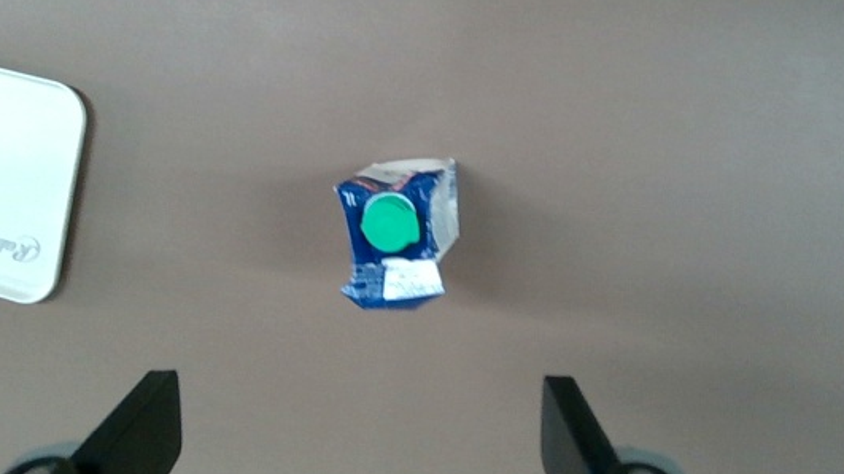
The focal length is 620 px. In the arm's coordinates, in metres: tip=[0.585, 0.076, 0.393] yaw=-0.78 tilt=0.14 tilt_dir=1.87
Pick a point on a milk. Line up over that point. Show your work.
Milk: pixel (394, 233)
Where the gripper would land: (427, 250)
Error right in the picture ≈ -0.018 m
Error up in the picture ≈ 0.011 m
Picture right, in the arm's axes = (cos(yaw), sin(yaw)) = (cos(-0.78), sin(-0.78)) = (0.711, -0.703)
Picture up, in the arm's axes = (-sin(yaw), cos(yaw)) = (0.703, 0.711)
Move = error right × picture right + error up × picture up = -0.018 × (0.711, -0.703) + 0.011 × (0.703, 0.711) = (-0.005, 0.020) m
Target = tip + move = (0.585, 0.076) + (-0.005, 0.020) = (0.580, 0.096) m
Distance to move = √((-0.005)² + 0.020²) = 0.021 m
Lined up before moving (within 0.02 m)? 0.021 ≥ 0.02, so no
